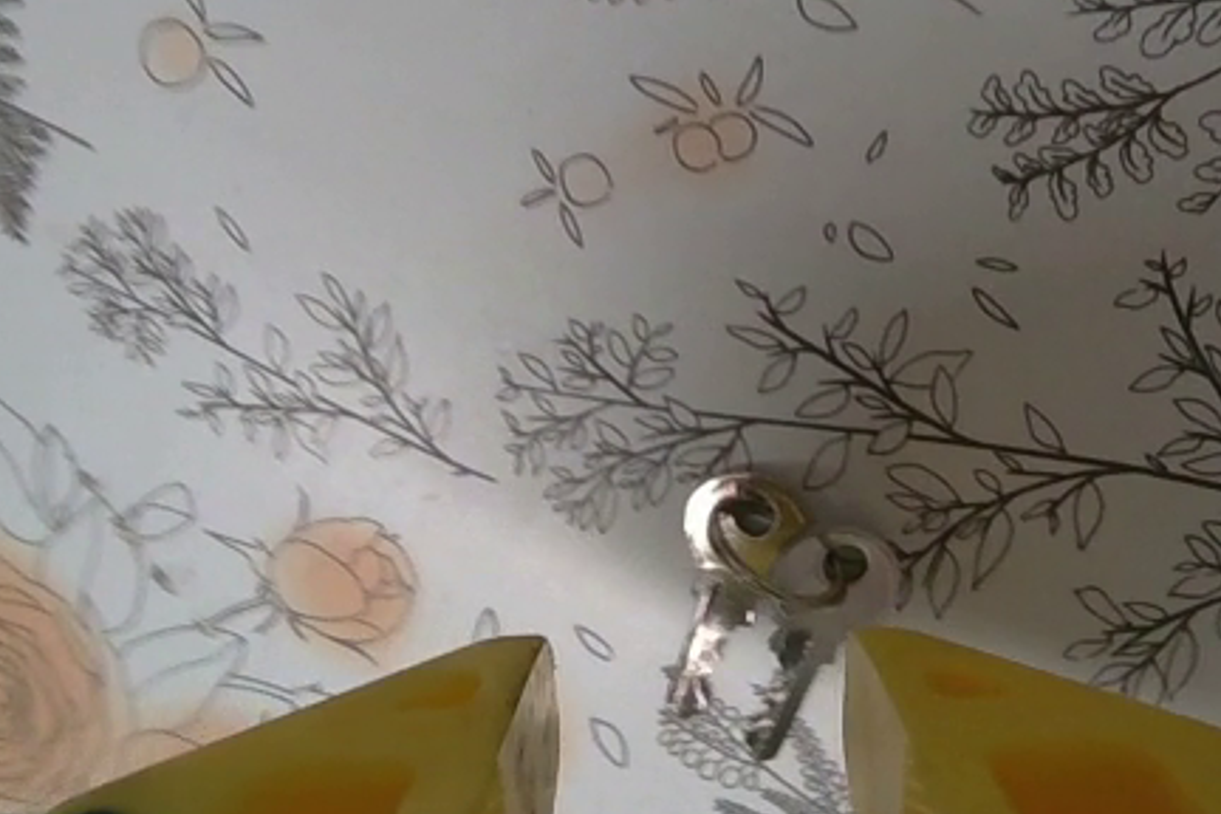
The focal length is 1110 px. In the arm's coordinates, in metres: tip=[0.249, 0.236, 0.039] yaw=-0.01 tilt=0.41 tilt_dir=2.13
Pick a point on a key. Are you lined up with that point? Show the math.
Key: pixel (744, 518)
Going straight down, the gripper lands at: (754, 565)
Offset right in the image ≈ -0.001 m
Offset up in the image ≈ 0.005 m
Image right, in the arm's axes = (cos(yaw), sin(yaw)) = (cos(-0.01), sin(-0.01)) = (1.000, -0.010)
Image up, in the arm's axes = (-sin(yaw), cos(yaw)) = (0.010, 1.000)
Move = offset right * image right + offset up * image up = -0.001 * (1.000, -0.010) + 0.005 * (0.010, 1.000) = (-0.001, 0.005) m
New position = tip + move = (0.249, 0.236) + (-0.001, 0.005) = (0.248, 0.241) m
Distance to move = sqrt((-0.001)^2 + 0.005^2) = 0.005 m
Lined up (within 0.02 m)? 0.005 < 0.02, so yes
